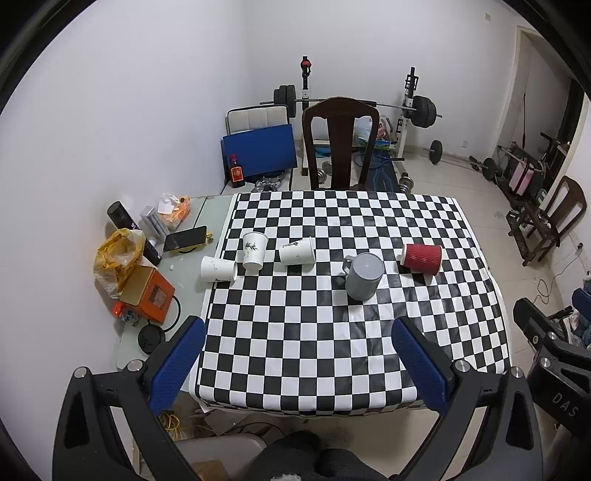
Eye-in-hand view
**Question:** Determine whether the red ribbed paper cup at column 422, row 258 is located at a distance greater than 700 mm from the camera. Return a boolean.
**Answer:** False

**Question:** Check if the phone at column 184, row 238 is closer to camera than the grey mug at column 363, row 276. Return a boolean.
**Answer:** False

**Question:** At what distance from the camera does the orange box at column 147, row 292 appear, in mm? Roughly is fine. Digits only.
**Answer:** 479

**Question:** Let me know the depth of the yellow bag at column 118, row 255. Give it in mm. Roughly is fine. Digits only.
**Answer:** 455

**Question:** Looking at this photo, what's the depth of the dark wooden chair at column 340, row 144, in mm? Roughly is fine. Digits only.
**Answer:** 1141

**Question:** What is the direct line distance between the spot at pixel column 196, row 167 and the grey mug at column 363, row 276, in mm? Roughly is fine. Digits only.
**Answer:** 949

**Question:** Who is nearer to the camera, the checkered table at column 332, row 344 or the spot at pixel column 183, row 102?
**Answer:** checkered table at column 332, row 344

**Question:** Find the depth of the spot at pixel column 196, row 167. Give it in mm. Roughly is fine. Digits only.
**Answer:** 997

